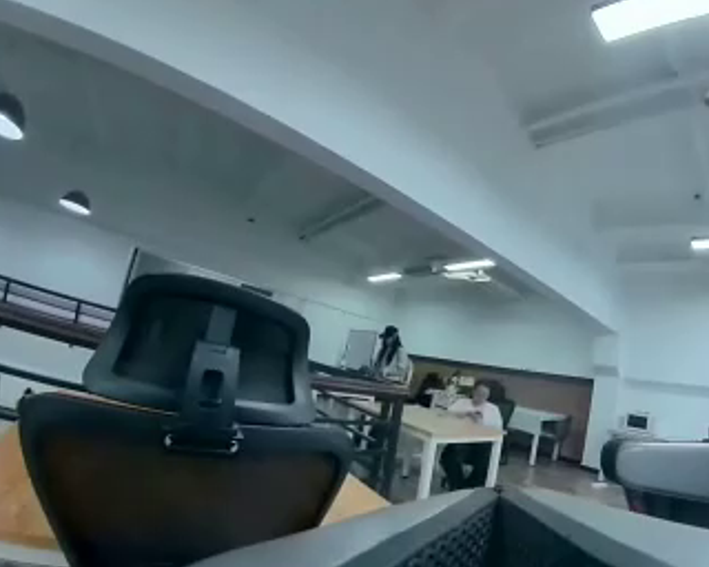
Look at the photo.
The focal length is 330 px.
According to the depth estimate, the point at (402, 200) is 2.14m from the camera.
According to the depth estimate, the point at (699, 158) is 1.86m from the camera.
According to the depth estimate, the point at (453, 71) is 2.36m from the camera.
